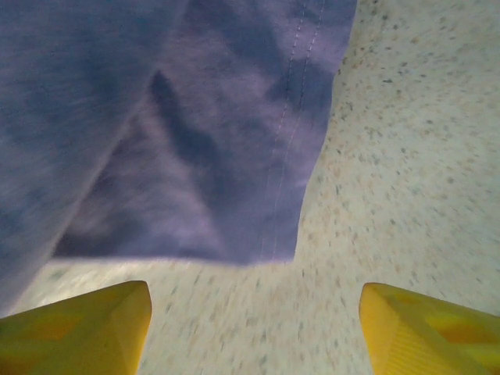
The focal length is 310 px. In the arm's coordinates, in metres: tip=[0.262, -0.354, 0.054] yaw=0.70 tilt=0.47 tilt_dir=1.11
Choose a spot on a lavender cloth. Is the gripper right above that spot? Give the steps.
Lavender cloth: pixel (164, 123)
Going straight down, the gripper lands at: (214, 243)
Error right in the image ≈ -0.016 m
Error up in the image ≈ 0.051 m
Image right, in the arm's axes = (cos(yaw), sin(yaw)) = (cos(0.70), sin(0.70)) = (0.765, 0.644)
Image up, in the arm's axes = (-sin(yaw), cos(yaw)) = (-0.644, 0.765)
Move = error right · image right + error up · image up = -0.016 · (0.765, 0.644) + 0.051 · (-0.644, 0.765) = (-0.045, 0.029) m
Goal = tip + move = (0.262, -0.354) + (-0.045, 0.029) = (0.217, -0.325) m
Distance to move = √((-0.045)² + 0.029²) = 0.054 m
Lined up (within 0.02 m)? 0.054 ≥ 0.02, so no
